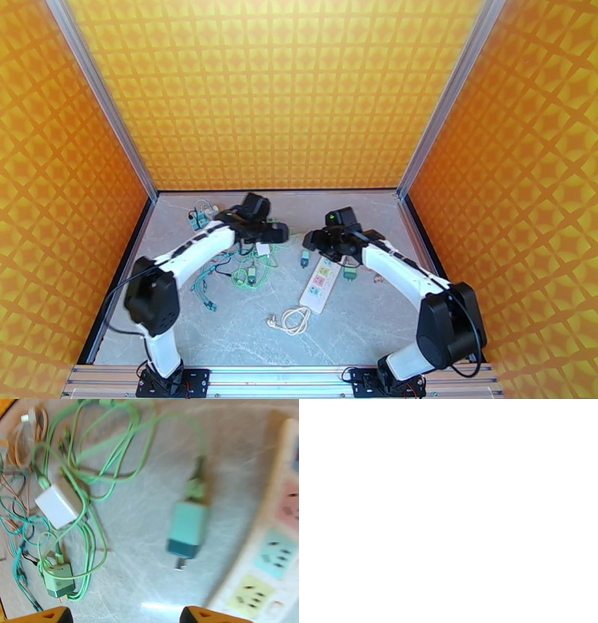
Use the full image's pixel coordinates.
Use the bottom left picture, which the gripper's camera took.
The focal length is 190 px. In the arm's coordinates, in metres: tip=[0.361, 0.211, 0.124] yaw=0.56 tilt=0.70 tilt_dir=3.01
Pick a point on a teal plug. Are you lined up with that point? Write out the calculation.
Teal plug: pixel (185, 529)
Where the gripper would land, going straight down: (189, 556)
Offset right in the picture ~ 0.005 m, after correcting for the viewing angle (in raw pixels, the point is left of the landing spot)
Offset up in the picture ~ 0.033 m
Picture right, in the arm's axes = (cos(yaw), sin(yaw)) = (cos(0.56), sin(0.56)) = (0.847, 0.531)
Picture up, in the arm's axes = (-sin(yaw), cos(yaw)) = (-0.531, 0.847)
Move = offset right * picture right + offset up * picture up = 0.005 * (0.847, 0.531) + 0.033 * (-0.531, 0.847) = (-0.013, 0.031) m
Goal = tip + move = (0.361, 0.211) + (-0.013, 0.031) = (0.348, 0.242) m
Distance to move = sqrt((-0.013)**2 + 0.031**2) = 0.034 m
Lined up (within 0.02 m)? 0.034 >= 0.02, so no
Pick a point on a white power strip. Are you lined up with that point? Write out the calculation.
White power strip: pixel (274, 538)
Where the gripper would land, going straight down: (189, 556)
Offset right in the picture ~ 0.083 m
Offset up in the picture ~ 0.027 m
Picture right, in the arm's axes = (cos(yaw), sin(yaw)) = (cos(0.56), sin(0.56)) = (0.847, 0.531)
Picture up, in the arm's axes = (-sin(yaw), cos(yaw)) = (-0.531, 0.847)
Move = offset right * picture right + offset up * picture up = 0.083 * (0.847, 0.531) + 0.027 * (-0.531, 0.847) = (0.056, 0.067) m
Goal = tip + move = (0.361, 0.211) + (0.056, 0.067) = (0.417, 0.278) m
Distance to move = sqrt(0.056**2 + 0.067**2) = 0.087 m
Lined up (within 0.02 m)? 0.087 >= 0.02, so no
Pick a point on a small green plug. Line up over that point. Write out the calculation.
Small green plug: pixel (58, 584)
Where the gripper would land, going straight down: (189, 556)
Offset right in the picture ~ -0.173 m
Offset up in the picture ~ -0.061 m
Picture right, in the arm's axes = (cos(yaw), sin(yaw)) = (cos(0.56), sin(0.56)) = (0.847, 0.531)
Picture up, in the arm's axes = (-sin(yaw), cos(yaw)) = (-0.531, 0.847)
Move = offset right * picture right + offset up * picture up = -0.173 * (0.847, 0.531) + (-0.061) * (-0.531, 0.847) = (-0.114, -0.144) m
Goal = tip + move = (0.361, 0.211) + (-0.114, -0.144) = (0.247, 0.067) m
Distance to move = sqrt((-0.114)**2 + (-0.144)**2) = 0.184 m
Lined up already (within 0.02 m)? 0.184 >= 0.02, so no
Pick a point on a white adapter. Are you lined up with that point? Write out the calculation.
White adapter: pixel (58, 504)
Where the gripper would land, going straight down: (189, 556)
Offset right in the picture ~ -0.145 m
Offset up in the picture ~ 0.054 m
Picture right, in the arm's axes = (cos(yaw), sin(yaw)) = (cos(0.56), sin(0.56)) = (0.847, 0.531)
Picture up, in the arm's axes = (-sin(yaw), cos(yaw)) = (-0.531, 0.847)
Move = offset right * picture right + offset up * picture up = -0.145 * (0.847, 0.531) + 0.054 * (-0.531, 0.847) = (-0.151, -0.031) m
Goal = tip + move = (0.361, 0.211) + (-0.151, -0.031) = (0.210, 0.180) m
Distance to move = sqrt((-0.151)**2 + (-0.031)**2) = 0.154 m
Lined up (within 0.02 m)? 0.154 >= 0.02, so no
